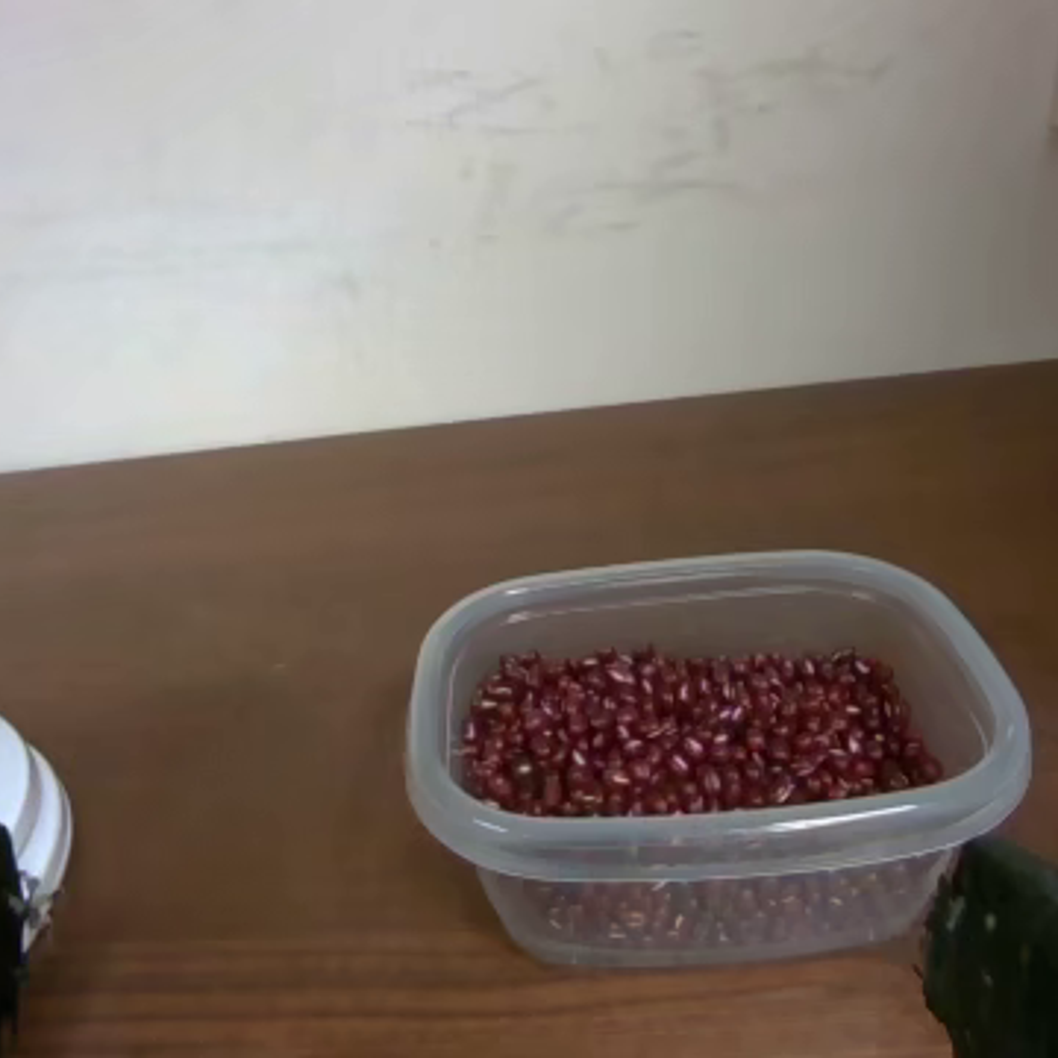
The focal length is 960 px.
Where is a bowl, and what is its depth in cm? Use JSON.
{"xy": [803, 880], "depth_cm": 23.9}
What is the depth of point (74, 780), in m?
0.369
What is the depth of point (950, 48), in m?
0.527
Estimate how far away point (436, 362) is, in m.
0.610
